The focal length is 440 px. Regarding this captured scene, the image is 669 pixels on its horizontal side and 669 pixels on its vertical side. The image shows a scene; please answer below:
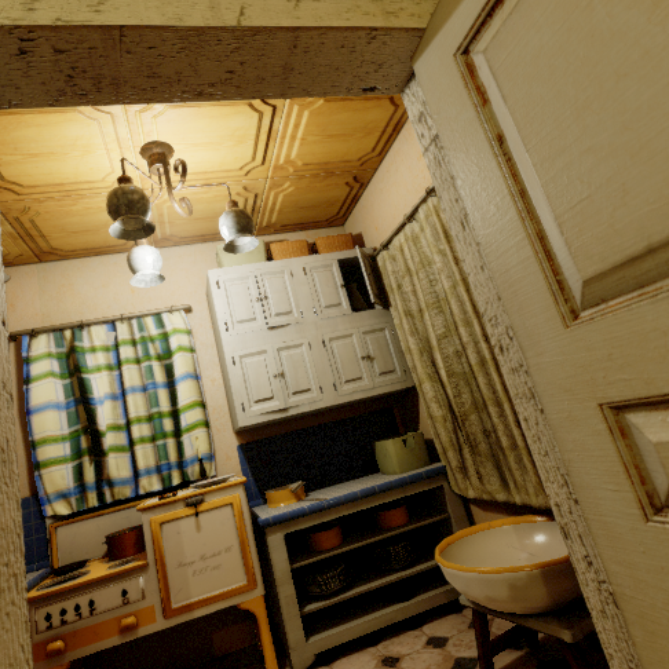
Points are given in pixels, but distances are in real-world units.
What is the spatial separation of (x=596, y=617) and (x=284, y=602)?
1904mm

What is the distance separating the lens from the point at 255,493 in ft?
10.5

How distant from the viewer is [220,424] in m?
3.25

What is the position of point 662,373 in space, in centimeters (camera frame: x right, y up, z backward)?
(53, -6, -77)

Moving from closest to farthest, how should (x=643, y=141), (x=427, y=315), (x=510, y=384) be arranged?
(x=643, y=141)
(x=510, y=384)
(x=427, y=315)

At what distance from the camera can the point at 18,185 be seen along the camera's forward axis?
2.32 metres

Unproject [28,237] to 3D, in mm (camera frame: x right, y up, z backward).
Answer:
(-2099, 667, -2819)

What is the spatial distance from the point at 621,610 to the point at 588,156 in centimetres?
88

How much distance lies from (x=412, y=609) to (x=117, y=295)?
292 centimetres

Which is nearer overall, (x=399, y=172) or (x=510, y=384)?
(x=510, y=384)

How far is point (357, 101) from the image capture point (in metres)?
2.48

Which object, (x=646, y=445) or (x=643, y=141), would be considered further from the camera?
(x=646, y=445)

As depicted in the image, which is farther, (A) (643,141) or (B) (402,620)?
(B) (402,620)

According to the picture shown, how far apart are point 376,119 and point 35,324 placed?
2.77m

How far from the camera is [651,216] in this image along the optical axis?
0.73 meters

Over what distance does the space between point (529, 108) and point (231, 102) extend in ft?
5.83

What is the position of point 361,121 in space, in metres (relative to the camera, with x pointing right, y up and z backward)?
(0.15, 1.31, -2.66)

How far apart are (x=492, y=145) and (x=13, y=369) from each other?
10.9ft

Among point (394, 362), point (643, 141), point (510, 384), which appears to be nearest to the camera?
point (643, 141)

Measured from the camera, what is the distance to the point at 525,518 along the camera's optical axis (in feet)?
7.69

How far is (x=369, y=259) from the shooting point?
3413 mm

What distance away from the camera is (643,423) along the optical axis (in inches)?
32.7

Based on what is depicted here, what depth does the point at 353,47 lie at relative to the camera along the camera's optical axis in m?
1.11
